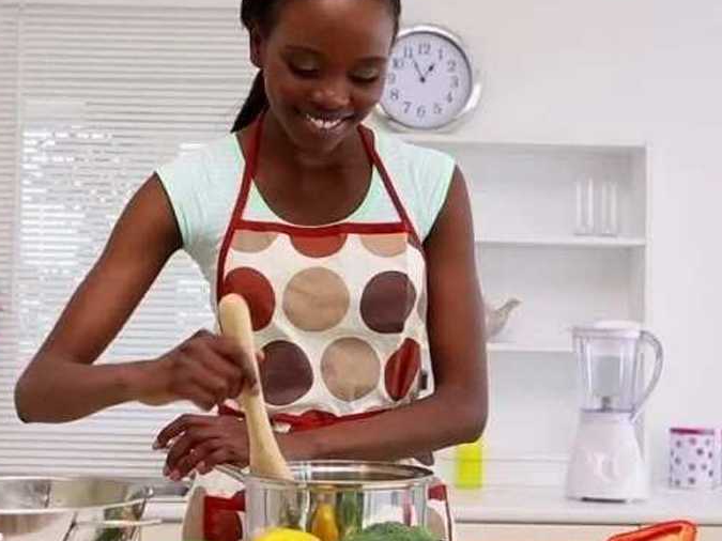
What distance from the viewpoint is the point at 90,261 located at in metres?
3.79

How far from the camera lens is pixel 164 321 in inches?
149

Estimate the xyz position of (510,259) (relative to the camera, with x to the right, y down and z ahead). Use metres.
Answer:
(0.37, -0.03, 3.86)

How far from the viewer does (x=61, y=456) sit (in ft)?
12.2

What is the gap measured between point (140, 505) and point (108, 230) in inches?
98.6

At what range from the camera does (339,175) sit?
5.75 feet

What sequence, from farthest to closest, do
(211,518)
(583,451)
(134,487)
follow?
(583,451), (211,518), (134,487)

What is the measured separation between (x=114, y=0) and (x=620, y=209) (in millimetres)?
1332

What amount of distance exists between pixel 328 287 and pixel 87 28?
7.39ft

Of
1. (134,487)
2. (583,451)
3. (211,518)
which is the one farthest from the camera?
(583,451)

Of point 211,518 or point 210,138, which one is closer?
point 211,518

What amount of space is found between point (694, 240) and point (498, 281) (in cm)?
50

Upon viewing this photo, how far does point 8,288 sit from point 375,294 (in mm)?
2215

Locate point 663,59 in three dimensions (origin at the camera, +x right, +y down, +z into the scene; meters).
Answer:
(0.75, -0.52, 3.93)

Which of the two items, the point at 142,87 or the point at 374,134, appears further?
the point at 142,87

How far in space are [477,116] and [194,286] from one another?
80 cm

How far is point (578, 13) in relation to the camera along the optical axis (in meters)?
3.91

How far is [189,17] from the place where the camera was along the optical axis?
3.81 metres

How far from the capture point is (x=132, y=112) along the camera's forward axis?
379 cm

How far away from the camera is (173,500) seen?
130 inches

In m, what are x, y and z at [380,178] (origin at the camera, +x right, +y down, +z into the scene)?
(0.02, -0.10, 1.76)

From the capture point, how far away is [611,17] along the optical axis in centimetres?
392

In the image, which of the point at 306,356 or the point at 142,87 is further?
the point at 142,87
